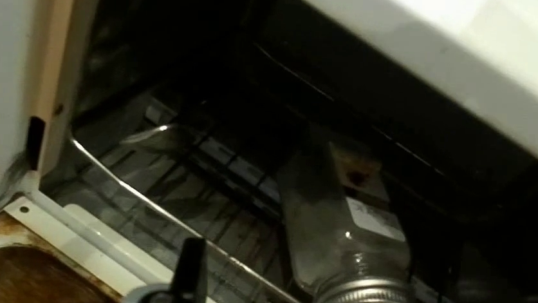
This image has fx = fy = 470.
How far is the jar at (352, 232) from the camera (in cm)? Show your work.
Actual span ≈ 6.1 cm
Endpoints: (287, 245), (399, 224)
Apparent span = √((399 − 287)² + (245 − 224)²) = 114 px
Depth = focal length × actual span / apparent span = 470 × 6.1 / 114 = 25.1 cm
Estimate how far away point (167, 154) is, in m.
0.315
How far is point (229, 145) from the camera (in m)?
0.304
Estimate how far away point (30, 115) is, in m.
0.210
